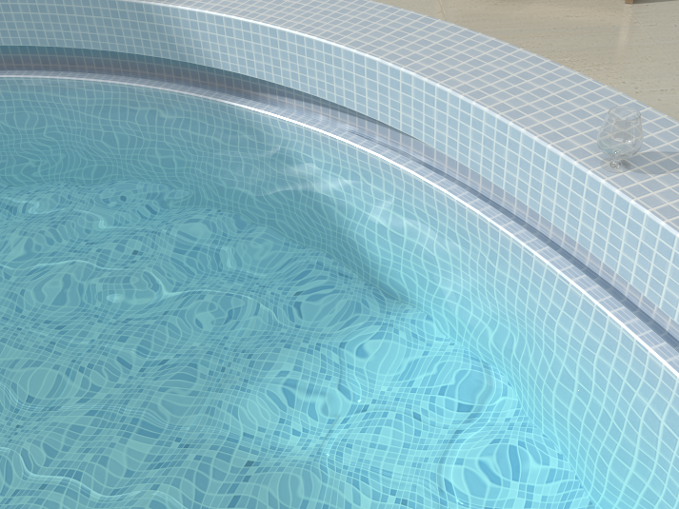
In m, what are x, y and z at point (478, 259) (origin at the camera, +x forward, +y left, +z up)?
(2.26, -0.37, -0.01)

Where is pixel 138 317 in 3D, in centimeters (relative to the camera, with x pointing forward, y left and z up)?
(214, 51, -16)

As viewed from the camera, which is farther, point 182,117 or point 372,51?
point 182,117

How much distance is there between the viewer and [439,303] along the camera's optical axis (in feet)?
6.96

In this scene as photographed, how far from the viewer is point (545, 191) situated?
213cm

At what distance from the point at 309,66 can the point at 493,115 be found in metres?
0.76

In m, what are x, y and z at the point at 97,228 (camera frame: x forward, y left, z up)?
(2.46, 0.70, 0.07)

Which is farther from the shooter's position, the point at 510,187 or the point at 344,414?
the point at 510,187

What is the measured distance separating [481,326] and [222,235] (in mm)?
800

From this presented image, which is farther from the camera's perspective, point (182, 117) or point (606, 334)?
point (182, 117)

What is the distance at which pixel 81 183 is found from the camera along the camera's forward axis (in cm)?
267

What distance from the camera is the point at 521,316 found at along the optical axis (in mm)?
2070

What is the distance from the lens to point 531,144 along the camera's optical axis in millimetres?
2114

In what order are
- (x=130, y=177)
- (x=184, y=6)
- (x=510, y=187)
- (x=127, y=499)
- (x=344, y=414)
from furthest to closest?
(x=184, y=6) > (x=130, y=177) > (x=510, y=187) > (x=344, y=414) > (x=127, y=499)

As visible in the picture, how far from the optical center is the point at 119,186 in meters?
2.64

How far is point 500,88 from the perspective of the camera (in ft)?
7.58

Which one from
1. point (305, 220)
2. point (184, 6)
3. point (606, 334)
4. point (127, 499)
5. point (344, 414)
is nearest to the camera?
point (127, 499)

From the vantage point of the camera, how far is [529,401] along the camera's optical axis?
6.05 feet

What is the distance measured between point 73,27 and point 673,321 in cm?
233

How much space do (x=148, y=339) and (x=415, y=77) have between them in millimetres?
1047

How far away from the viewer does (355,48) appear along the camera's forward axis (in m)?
2.57

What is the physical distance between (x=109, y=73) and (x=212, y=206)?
1096 millimetres

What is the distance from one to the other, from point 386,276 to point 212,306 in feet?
1.50
